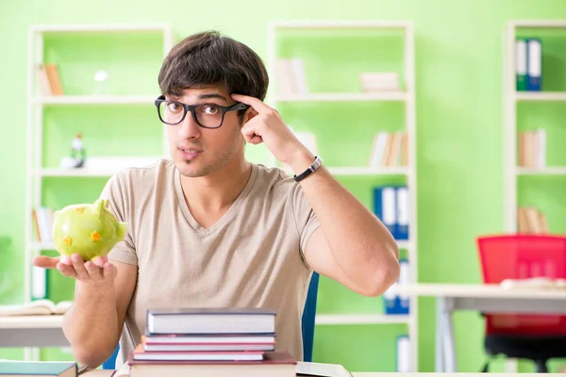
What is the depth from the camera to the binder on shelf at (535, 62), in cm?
460.9
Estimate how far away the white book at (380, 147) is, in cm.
461.3
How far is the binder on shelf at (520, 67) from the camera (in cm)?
461.7
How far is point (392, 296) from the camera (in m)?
4.55
